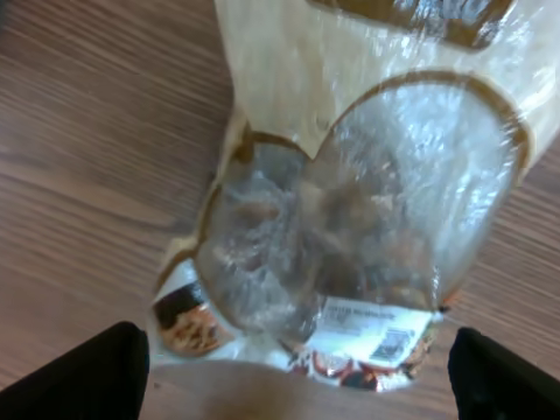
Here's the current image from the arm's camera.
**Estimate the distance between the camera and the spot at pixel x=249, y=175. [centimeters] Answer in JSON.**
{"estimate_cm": 13.6}

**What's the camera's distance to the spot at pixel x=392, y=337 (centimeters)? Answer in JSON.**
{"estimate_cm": 16.0}

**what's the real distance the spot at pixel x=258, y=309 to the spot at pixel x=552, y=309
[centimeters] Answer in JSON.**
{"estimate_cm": 13.7}

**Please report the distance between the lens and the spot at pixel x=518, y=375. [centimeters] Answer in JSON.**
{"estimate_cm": 6.7}

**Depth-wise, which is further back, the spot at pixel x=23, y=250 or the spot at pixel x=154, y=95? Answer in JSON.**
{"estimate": "spot at pixel x=23, y=250"}

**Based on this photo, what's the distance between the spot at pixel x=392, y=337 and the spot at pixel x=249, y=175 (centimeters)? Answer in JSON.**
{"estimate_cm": 9.3}

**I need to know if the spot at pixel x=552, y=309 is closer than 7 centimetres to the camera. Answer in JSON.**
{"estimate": false}

